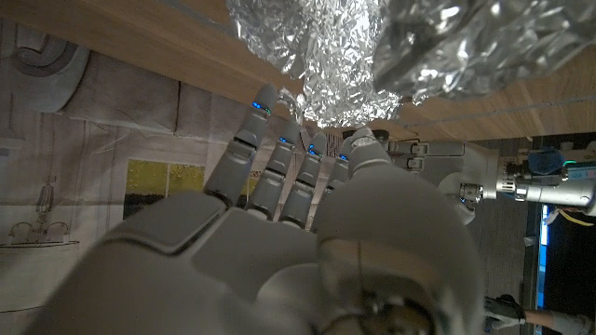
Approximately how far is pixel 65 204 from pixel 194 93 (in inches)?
12.74

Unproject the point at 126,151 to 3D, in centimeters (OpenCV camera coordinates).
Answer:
(-37.5, -4.7, 44.2)

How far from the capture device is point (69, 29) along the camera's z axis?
0.346 meters

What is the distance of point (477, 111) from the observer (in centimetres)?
42.8

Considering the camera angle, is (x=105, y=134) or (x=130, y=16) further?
(x=105, y=134)

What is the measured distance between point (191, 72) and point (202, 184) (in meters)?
0.241

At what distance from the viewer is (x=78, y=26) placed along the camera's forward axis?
335 millimetres

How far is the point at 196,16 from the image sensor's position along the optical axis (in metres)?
0.277

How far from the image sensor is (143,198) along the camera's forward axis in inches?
18.01

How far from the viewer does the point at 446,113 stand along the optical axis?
0.456 metres

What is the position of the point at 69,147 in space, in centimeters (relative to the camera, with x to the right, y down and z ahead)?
(-45.5, -4.9, 40.5)

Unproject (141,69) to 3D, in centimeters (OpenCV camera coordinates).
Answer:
(-35.4, -21.5, 45.7)

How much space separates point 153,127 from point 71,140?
13.8 centimetres

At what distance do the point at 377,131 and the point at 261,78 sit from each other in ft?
1.232

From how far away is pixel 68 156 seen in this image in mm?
404

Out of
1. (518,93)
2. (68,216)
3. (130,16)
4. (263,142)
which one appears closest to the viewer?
(130,16)

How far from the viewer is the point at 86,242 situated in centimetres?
40.8

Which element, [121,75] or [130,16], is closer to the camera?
[130,16]

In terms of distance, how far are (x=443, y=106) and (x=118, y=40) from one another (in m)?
0.619

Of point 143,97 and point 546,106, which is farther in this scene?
point 143,97

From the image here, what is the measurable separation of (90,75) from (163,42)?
8.00 inches

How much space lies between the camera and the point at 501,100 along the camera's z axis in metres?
0.375

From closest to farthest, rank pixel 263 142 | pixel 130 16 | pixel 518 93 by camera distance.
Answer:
pixel 130 16
pixel 518 93
pixel 263 142
